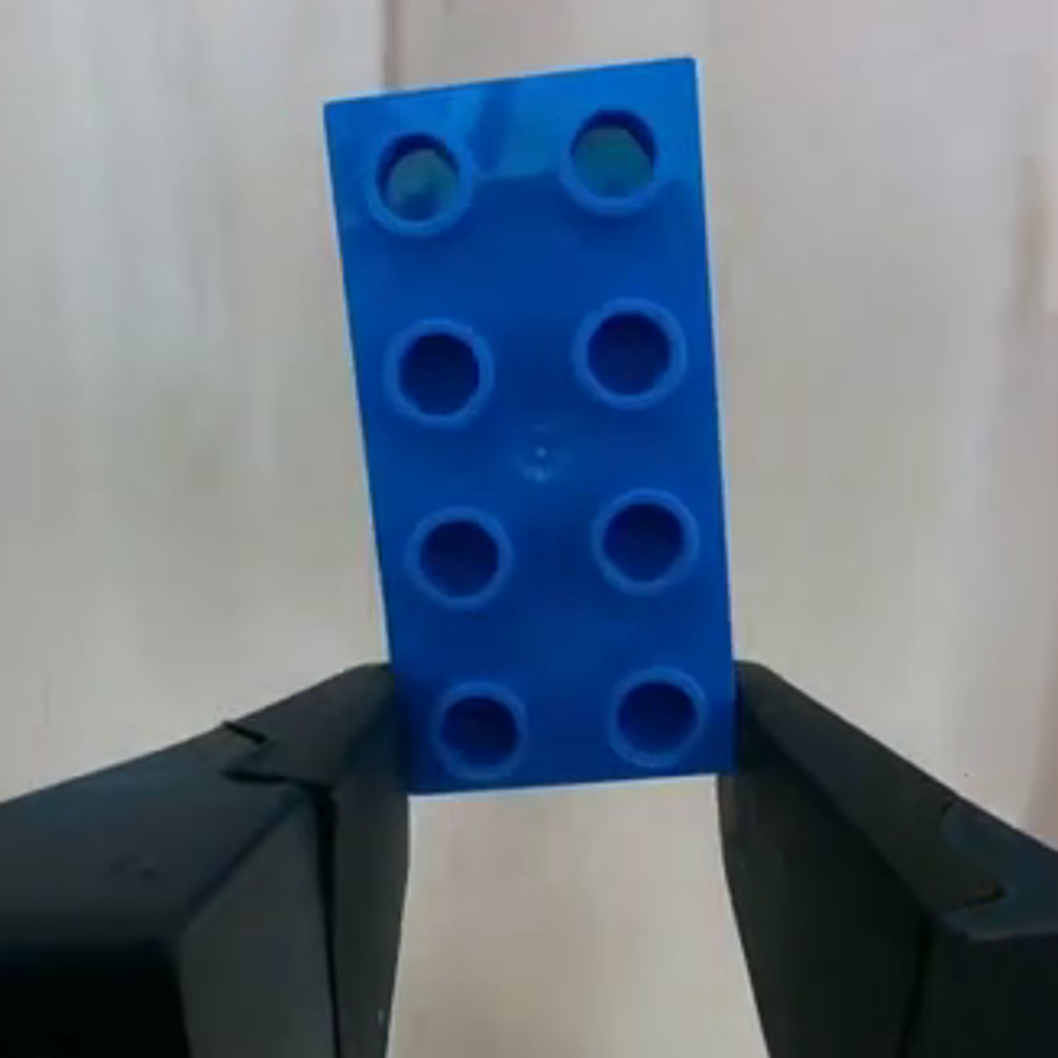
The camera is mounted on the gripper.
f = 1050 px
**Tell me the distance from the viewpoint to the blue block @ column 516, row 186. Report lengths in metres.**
The z-distance from the camera to the blue block @ column 516, row 186 is 0.091 m.

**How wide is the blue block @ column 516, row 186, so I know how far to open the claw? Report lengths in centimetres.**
In reality, the blue block @ column 516, row 186 is 3.1 cm wide.

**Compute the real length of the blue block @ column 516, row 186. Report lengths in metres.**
The longest measurement of the blue block @ column 516, row 186 is around 0.063 m.

